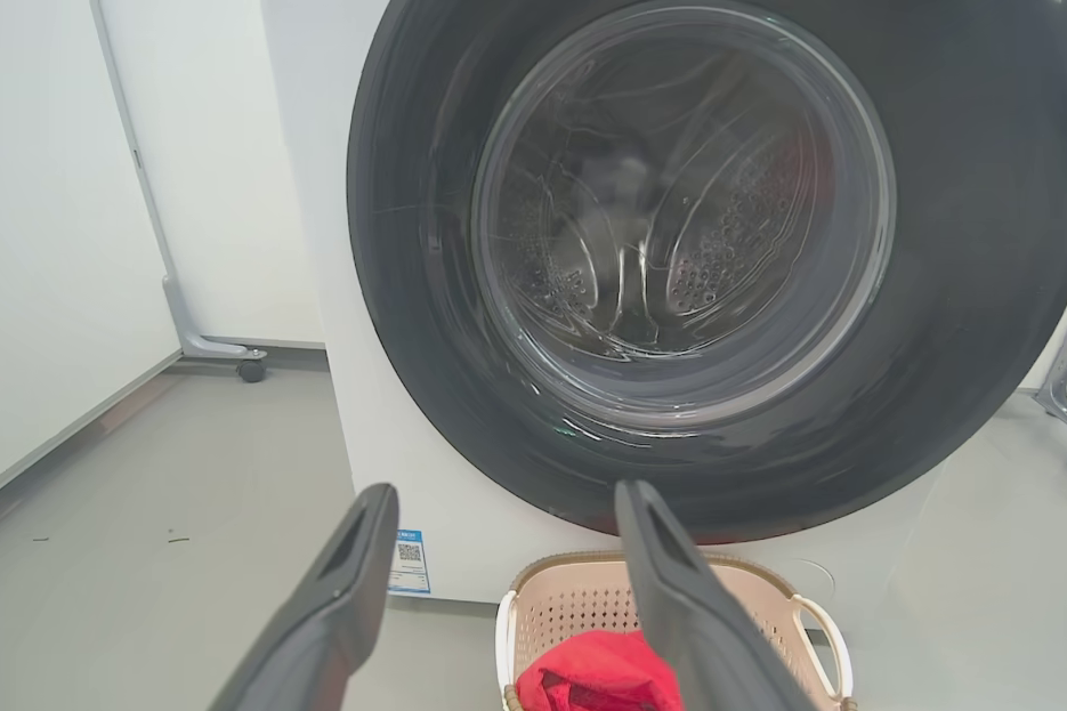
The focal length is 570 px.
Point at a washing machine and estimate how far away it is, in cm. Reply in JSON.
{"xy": [697, 229], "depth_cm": 46.4}
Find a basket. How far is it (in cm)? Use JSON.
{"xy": [571, 597], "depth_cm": 57.3}
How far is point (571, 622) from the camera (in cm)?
58.0
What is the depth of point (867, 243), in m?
0.387
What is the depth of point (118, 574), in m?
0.734
